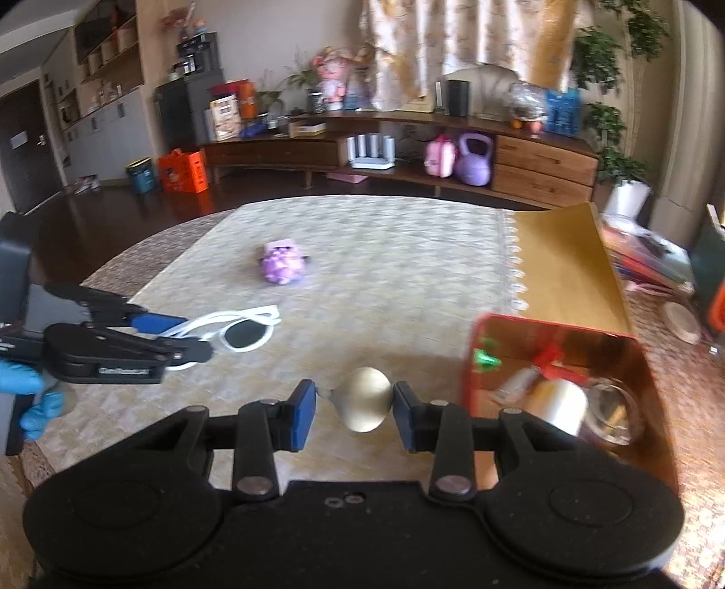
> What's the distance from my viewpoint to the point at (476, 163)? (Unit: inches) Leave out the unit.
57.8
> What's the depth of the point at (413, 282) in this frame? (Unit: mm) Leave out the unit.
427
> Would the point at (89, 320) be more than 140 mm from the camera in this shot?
yes
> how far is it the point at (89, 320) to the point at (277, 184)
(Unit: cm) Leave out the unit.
209.3
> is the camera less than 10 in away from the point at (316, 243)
no
